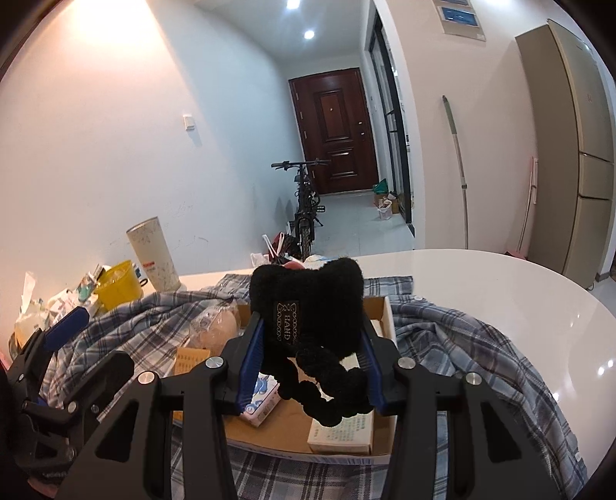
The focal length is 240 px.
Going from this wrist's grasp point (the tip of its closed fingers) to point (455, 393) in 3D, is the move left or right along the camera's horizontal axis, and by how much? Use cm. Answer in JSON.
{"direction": "right", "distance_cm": 5.0}

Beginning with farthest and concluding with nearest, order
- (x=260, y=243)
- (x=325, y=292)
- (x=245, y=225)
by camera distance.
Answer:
(x=260, y=243), (x=245, y=225), (x=325, y=292)

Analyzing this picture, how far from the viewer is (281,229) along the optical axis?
99.40 inches

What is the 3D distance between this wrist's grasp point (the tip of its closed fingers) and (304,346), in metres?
0.025

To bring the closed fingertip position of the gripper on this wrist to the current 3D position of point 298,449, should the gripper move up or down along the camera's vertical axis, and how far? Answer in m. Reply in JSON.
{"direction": "down", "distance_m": 0.135}

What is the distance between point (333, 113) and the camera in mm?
3421

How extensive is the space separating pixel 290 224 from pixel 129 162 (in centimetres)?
178.4

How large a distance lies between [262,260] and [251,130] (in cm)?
122.7

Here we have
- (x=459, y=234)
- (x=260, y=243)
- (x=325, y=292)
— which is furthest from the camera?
(x=260, y=243)

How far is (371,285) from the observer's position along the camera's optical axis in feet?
1.214

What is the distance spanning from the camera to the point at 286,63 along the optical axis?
2.903 metres

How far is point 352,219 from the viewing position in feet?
9.327

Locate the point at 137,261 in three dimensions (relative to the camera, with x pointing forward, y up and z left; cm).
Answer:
(78.5, -1.9, 69.1)

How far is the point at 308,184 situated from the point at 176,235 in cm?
173.0

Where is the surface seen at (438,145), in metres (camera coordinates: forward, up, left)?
(1.110, 0.651, -0.764)

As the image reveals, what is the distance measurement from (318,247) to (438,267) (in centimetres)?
194.2

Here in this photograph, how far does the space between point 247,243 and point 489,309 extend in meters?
1.693

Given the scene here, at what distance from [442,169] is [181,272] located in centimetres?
154.5

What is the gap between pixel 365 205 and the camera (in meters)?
3.206

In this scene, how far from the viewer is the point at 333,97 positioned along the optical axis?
3288 mm

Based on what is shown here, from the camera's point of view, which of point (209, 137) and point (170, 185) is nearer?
point (170, 185)

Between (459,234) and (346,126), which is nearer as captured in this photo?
(459,234)

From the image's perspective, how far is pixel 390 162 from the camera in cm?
282.8

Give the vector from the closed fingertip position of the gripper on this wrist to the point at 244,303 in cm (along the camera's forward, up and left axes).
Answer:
(20.3, -3.1, 9.1)

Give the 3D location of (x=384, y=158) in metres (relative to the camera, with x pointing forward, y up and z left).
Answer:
(3.129, 1.449, -1.131)

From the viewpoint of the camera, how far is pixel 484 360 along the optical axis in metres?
0.169

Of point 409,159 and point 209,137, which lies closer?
point 209,137
